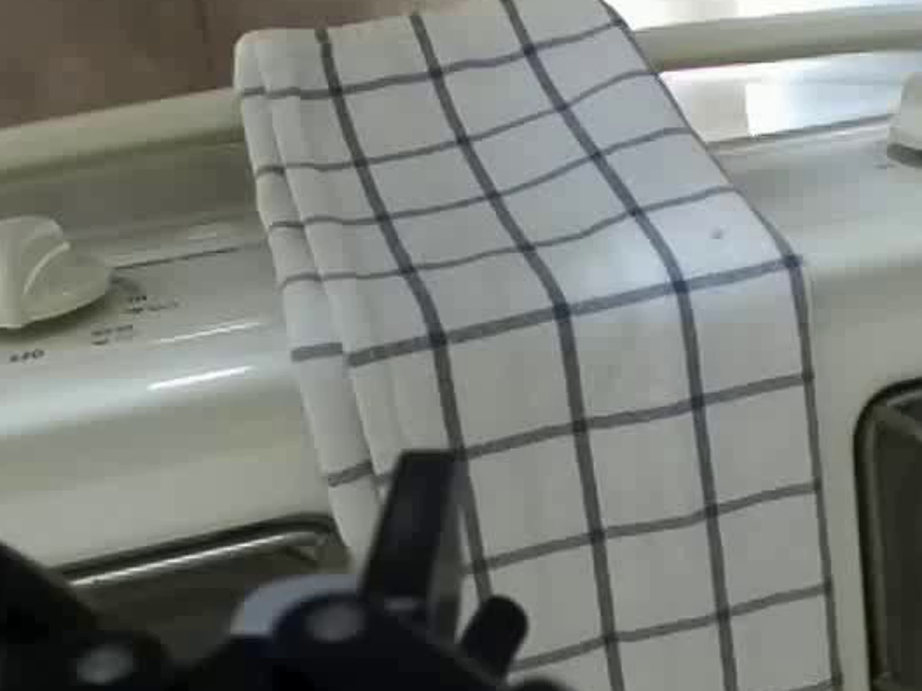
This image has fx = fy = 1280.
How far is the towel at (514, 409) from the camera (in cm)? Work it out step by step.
Actual size ≈ 15.8 cm
Endpoints: (316, 448), (810, 353)
Apparent size = √((810 - 316)² + (448 - 353)²) = 503 px
Distance = focal length × actual size / apparent size = 1280 × 15.8 / 503 = 40.2 cm
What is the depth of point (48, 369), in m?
0.375
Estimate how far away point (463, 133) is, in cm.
46.9
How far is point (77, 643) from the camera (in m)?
0.108
